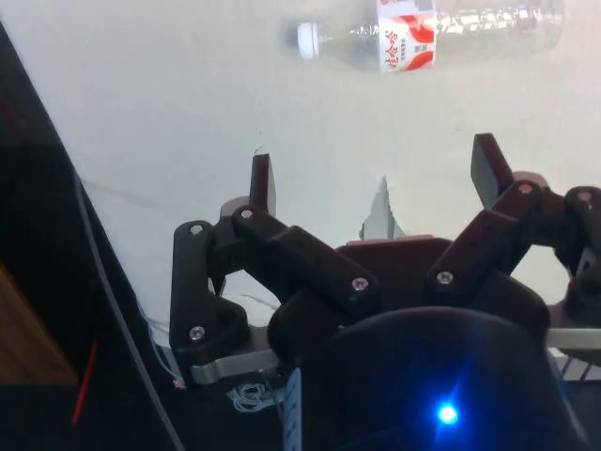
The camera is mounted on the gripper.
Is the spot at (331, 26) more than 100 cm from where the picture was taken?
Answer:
nope
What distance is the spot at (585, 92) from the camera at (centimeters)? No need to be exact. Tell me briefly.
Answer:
Around 60 cm.
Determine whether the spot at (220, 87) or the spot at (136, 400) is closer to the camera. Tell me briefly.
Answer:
The spot at (220, 87).
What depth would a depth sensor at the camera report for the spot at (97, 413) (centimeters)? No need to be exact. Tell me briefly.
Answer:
It's roughly 114 cm from the lens.
